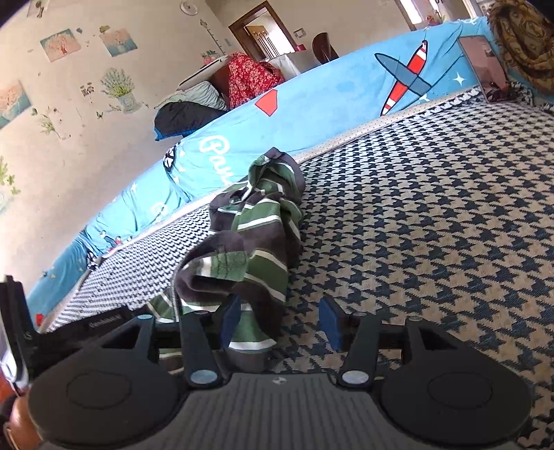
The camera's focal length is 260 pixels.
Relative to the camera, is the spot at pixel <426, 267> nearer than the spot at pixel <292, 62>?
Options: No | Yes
Yes
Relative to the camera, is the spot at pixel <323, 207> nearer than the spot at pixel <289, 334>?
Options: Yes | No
No
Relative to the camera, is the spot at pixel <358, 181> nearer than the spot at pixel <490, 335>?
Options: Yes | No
No
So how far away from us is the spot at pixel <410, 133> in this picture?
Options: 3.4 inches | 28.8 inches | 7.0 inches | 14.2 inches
14.2 inches
